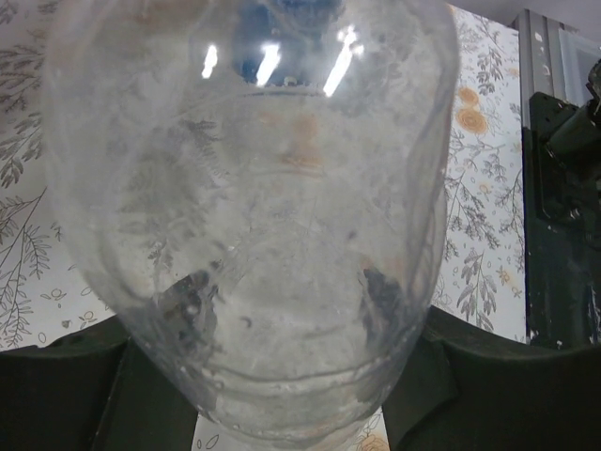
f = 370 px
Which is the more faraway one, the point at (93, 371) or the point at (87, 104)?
point at (87, 104)
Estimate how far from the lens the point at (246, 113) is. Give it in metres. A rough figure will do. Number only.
0.30
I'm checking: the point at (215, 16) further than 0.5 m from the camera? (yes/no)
No.
